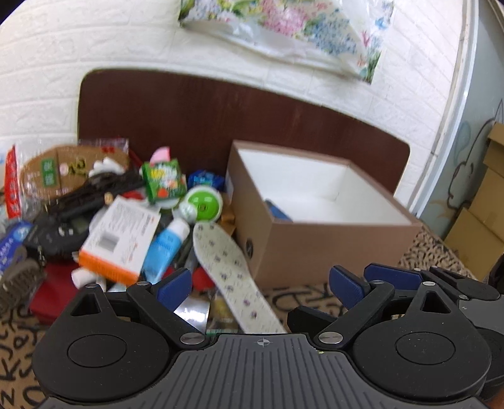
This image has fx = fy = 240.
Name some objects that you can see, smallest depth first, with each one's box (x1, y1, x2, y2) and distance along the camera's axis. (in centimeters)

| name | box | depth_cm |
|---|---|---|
| black electronic device | [32, 265, 504, 409] | 4.7 |
| white spotted shoe insole | [193, 222, 286, 334] | 29.8 |
| green snack packet | [142, 159, 187, 204] | 33.2 |
| floral plastic sheet | [179, 0, 393, 83] | 35.6 |
| brown food package | [218, 193, 236, 237] | 38.3 |
| blue packet | [187, 170, 225, 191] | 42.8 |
| brown cardboard box | [226, 141, 421, 288] | 49.3 |

